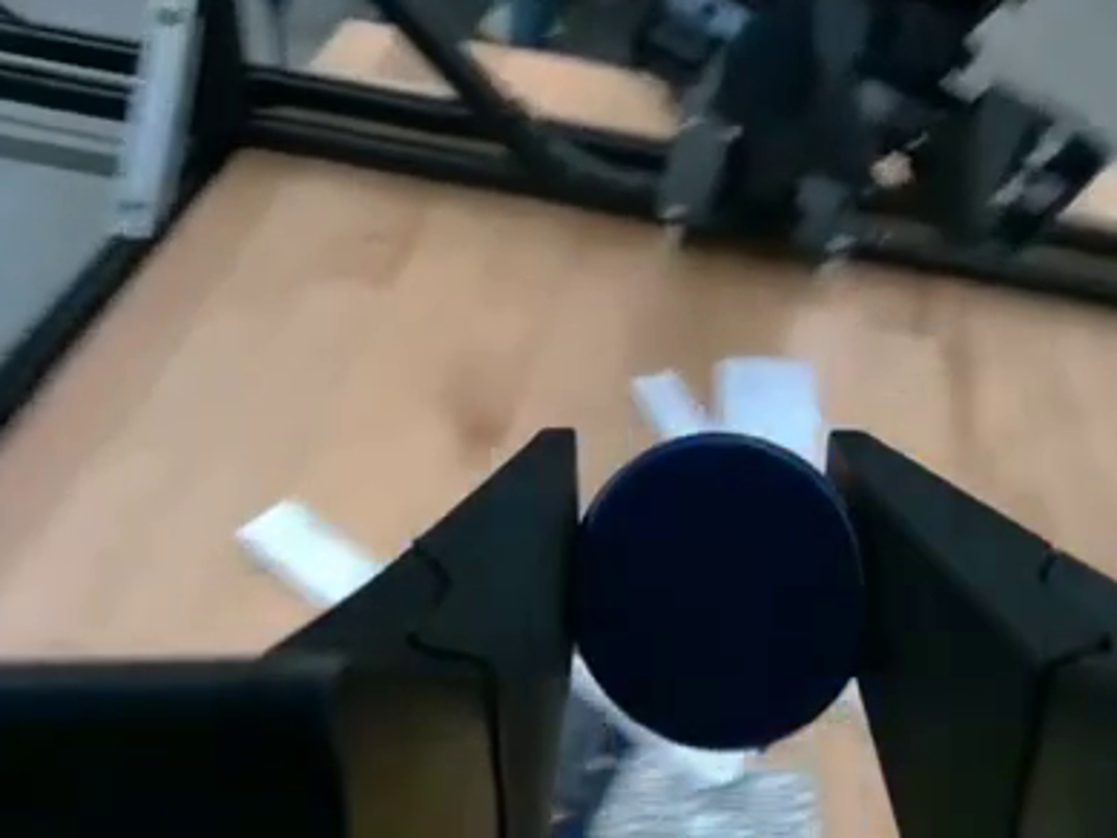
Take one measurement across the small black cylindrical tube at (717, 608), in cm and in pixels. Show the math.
Real span ≈ 2.9 cm
Edge pixels: (717, 434), (717, 750)
Span in pixels = 750 − 434 = 316 px
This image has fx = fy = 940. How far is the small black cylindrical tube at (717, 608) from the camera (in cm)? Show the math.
Distance from the camera = focal length × real span ÷ span in pixels = 940 × 2.9 ÷ 316 = 8.6 cm
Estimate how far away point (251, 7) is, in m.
0.606
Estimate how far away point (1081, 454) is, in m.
0.517
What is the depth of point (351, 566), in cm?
41.4
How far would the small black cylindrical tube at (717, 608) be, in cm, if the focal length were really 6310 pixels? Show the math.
Distance from the camera = focal length × real span ÷ span in pixels = 6310 × 2.9 ÷ 316 = 57.9 cm
